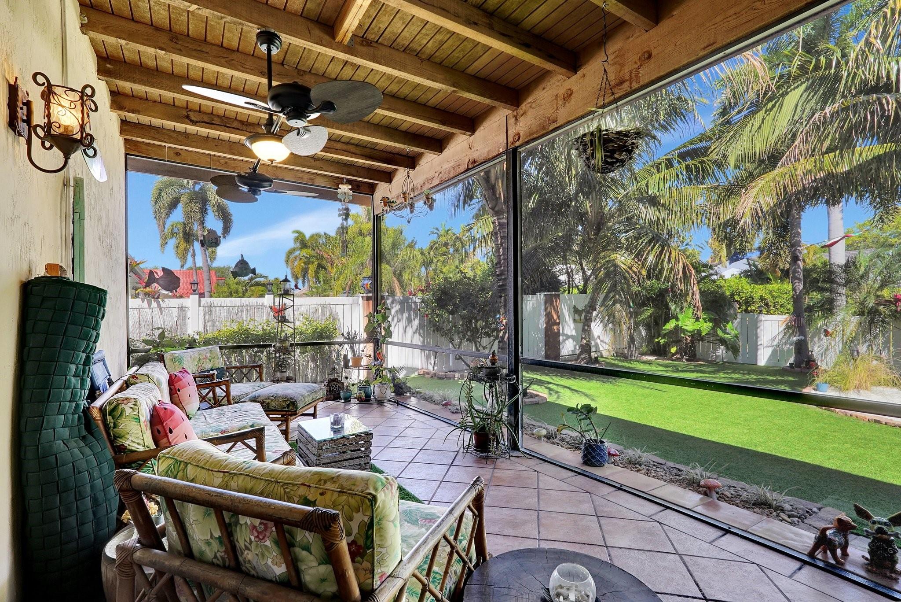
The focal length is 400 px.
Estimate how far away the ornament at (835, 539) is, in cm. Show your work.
Endpoints: (807, 554), (857, 525)
True span: about 29.2 cm
Span in pixels = sqrt((857 - 807)^2 + (554 - 525)^2) = 58 px
Depth = focal length * true span / span in pixels = 400 * 29.2 / 58 = 201.4 cm
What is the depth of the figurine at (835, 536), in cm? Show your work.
Endpoints: (807, 555), (856, 525)
True span: about 29.0 cm
Span in pixels = sqrt((856 - 807)^2 + (555 - 525)^2) = 57 px
Depth = focal length * true span / span in pixels = 400 * 29.0 / 57 = 203.5 cm
